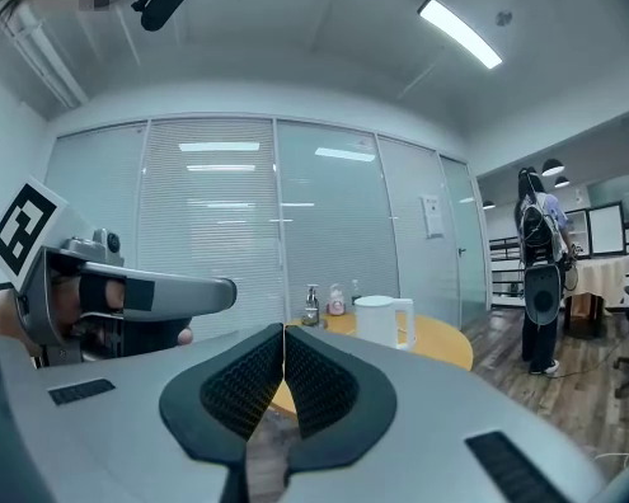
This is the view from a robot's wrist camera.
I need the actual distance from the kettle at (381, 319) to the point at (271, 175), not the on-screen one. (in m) 1.26 meters.
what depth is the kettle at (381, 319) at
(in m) 0.60 meters.
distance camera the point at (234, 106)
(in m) 1.31 meters.
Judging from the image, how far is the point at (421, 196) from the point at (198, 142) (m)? 2.28 meters.
